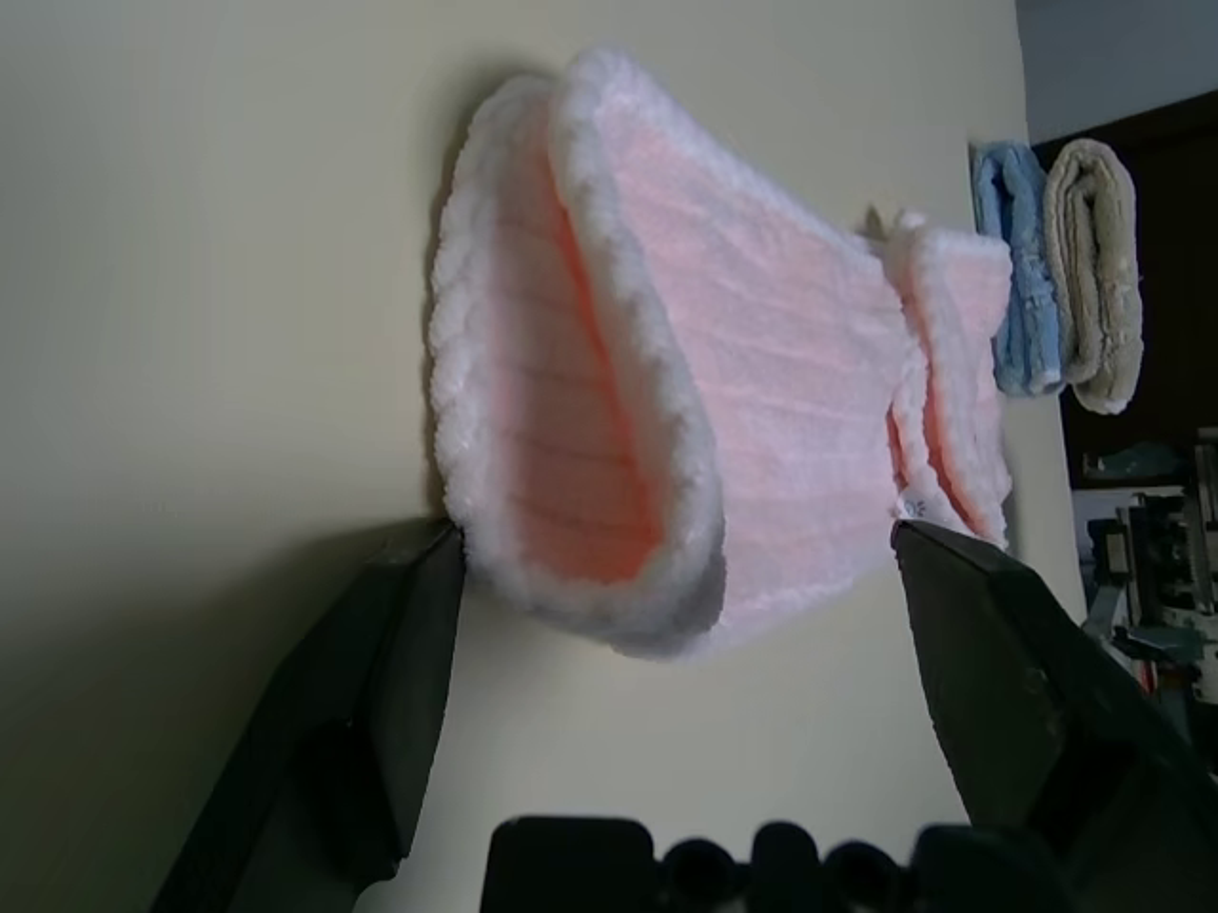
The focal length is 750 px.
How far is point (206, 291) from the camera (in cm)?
9.9
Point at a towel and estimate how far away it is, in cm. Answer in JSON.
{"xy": [1089, 191], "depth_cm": 47.5}
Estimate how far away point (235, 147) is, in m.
0.104
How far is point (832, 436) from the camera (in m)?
0.228
